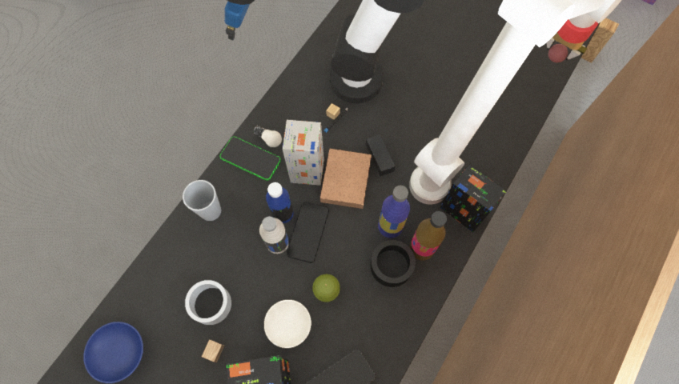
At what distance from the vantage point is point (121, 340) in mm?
1161

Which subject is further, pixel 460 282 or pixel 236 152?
pixel 460 282

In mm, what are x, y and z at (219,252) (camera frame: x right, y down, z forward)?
(-285, 144, 1236)

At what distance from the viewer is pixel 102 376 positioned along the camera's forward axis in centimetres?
111.9

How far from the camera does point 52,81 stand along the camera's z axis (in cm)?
240.8

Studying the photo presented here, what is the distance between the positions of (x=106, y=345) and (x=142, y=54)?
1.688m

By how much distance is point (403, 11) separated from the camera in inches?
40.30

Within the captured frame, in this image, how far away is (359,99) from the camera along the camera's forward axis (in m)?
1.356

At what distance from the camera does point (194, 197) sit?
1220mm

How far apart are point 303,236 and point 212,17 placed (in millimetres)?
1698

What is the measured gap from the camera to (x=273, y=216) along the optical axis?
1.236m

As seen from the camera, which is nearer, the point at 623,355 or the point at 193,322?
the point at 623,355

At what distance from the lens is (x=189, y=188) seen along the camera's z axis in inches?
46.65

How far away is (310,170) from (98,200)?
137.5cm

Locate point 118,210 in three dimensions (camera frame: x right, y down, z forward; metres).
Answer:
(-0.931, 0.076, 2.183)

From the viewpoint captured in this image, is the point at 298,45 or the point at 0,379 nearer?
the point at 0,379

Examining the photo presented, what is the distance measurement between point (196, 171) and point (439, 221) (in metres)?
1.478
